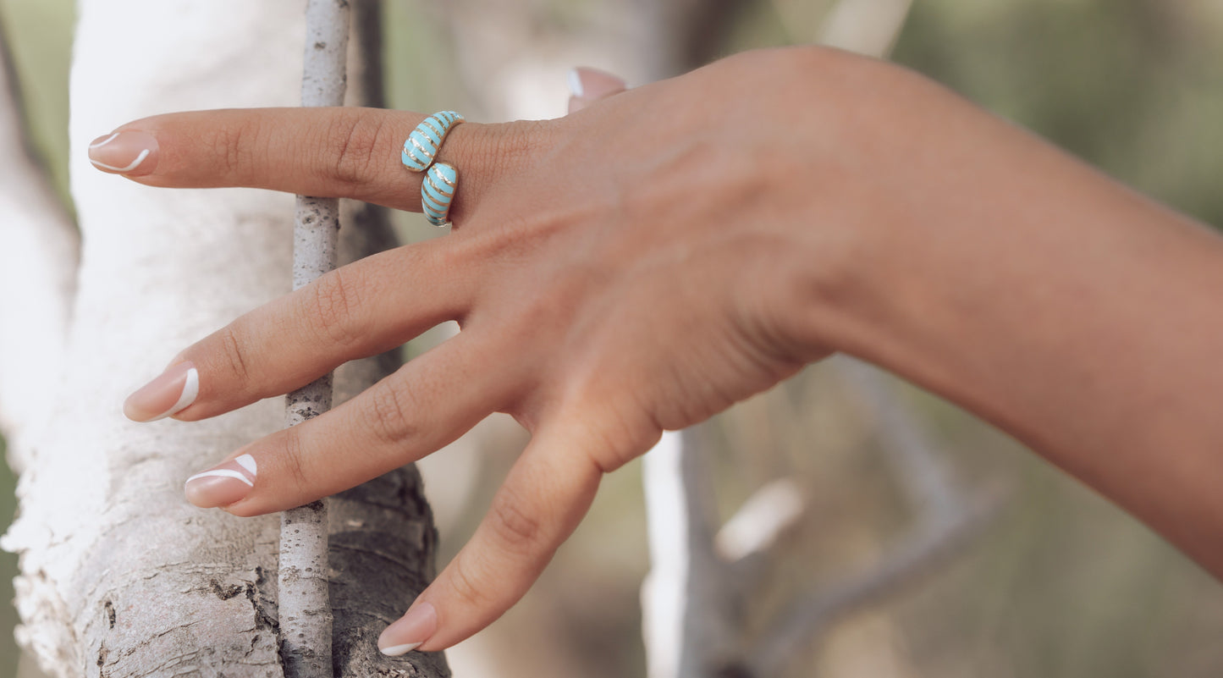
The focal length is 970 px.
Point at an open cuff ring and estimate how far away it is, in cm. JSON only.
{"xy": [433, 170], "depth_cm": 18.3}
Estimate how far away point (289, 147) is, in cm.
18.3
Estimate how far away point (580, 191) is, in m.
0.171
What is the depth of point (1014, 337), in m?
0.139
